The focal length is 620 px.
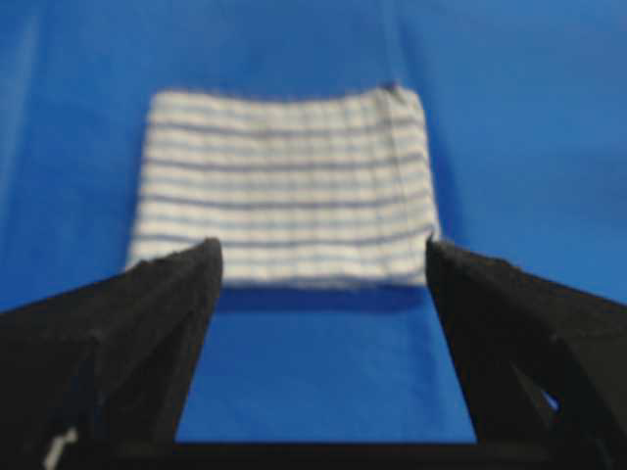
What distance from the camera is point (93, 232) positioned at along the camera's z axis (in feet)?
1.276

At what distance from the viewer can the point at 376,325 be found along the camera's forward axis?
1.166 ft

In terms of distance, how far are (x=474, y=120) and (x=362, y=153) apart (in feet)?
0.267

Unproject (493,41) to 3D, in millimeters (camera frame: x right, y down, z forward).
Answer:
(138, -138, 451)

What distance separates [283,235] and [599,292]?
7.38 inches

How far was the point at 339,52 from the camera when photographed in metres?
0.451

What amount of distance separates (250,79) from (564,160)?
0.219 m

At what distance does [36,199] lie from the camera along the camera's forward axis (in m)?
0.402

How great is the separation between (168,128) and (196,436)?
0.201m

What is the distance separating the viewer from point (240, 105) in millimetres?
429

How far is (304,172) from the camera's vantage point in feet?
1.317

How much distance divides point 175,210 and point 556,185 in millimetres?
241

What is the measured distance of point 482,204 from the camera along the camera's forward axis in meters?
0.388

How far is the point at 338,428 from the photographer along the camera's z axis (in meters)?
0.328

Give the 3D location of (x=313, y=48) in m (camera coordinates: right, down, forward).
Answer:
(0.008, -0.133, 0.454)

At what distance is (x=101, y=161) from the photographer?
16.30 inches

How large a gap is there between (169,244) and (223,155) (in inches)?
2.80

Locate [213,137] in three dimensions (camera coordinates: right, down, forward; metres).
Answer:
(-0.059, -0.062, 0.415)
